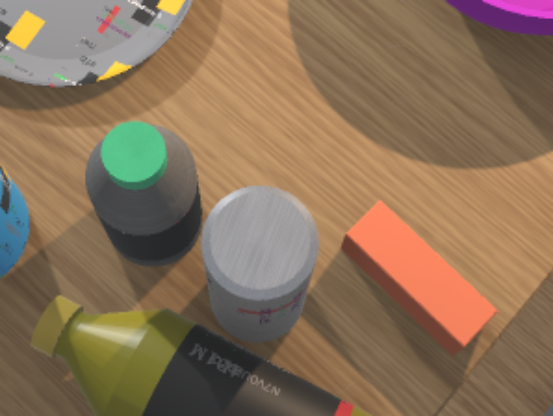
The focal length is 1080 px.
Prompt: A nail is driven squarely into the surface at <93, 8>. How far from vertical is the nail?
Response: 0 deg

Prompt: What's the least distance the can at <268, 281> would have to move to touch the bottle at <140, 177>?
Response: 2.0 cm

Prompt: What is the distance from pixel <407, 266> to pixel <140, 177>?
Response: 16.5 cm

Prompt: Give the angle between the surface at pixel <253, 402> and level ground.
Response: 17 deg

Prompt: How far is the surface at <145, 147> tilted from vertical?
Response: 90 deg

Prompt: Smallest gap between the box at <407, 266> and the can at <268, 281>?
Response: 2.9 cm

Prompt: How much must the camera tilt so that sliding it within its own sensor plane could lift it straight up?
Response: 74 deg

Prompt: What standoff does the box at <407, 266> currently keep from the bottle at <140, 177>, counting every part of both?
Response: 8.0 cm

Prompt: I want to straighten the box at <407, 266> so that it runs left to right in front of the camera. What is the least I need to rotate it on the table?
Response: 45 deg

